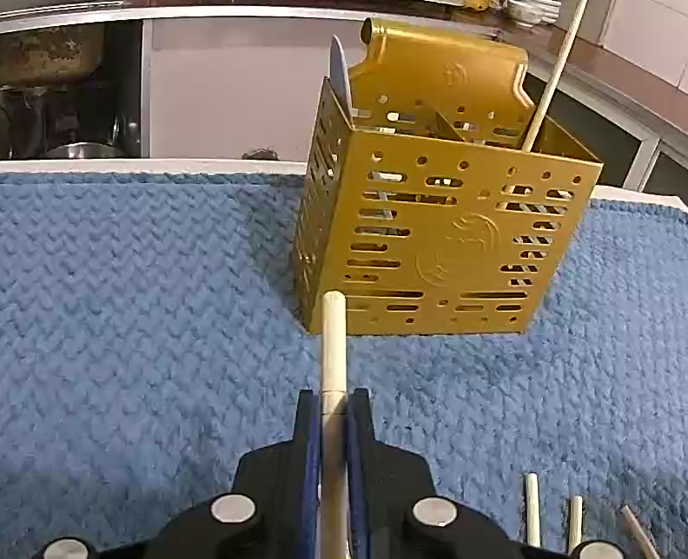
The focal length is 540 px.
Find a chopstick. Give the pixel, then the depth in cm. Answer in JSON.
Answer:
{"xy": [333, 348], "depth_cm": 13.9}

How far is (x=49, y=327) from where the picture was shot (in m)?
0.271

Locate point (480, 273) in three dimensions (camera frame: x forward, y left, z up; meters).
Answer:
(0.308, -0.080, 0.003)

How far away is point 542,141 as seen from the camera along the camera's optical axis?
1.048 ft

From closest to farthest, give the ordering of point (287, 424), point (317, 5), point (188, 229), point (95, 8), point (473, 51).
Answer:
point (287, 424)
point (473, 51)
point (188, 229)
point (95, 8)
point (317, 5)

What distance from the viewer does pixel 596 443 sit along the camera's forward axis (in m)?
0.284

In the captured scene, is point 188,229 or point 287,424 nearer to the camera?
point 287,424

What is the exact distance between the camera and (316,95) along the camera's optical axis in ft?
4.148

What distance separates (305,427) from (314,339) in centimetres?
20.5

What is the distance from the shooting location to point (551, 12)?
5.313ft

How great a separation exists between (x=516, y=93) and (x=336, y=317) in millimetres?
243

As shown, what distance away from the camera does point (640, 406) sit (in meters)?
0.315

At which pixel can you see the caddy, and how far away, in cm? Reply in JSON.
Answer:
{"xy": [446, 235], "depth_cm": 28.4}

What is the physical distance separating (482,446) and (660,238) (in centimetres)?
39.6

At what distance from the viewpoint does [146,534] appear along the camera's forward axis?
0.198 metres

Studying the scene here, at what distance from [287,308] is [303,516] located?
0.248 m

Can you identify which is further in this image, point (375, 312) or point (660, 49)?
point (660, 49)

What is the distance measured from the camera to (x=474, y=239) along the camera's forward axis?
0.290 m

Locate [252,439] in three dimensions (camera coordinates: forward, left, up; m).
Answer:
(0.248, 0.044, -0.077)
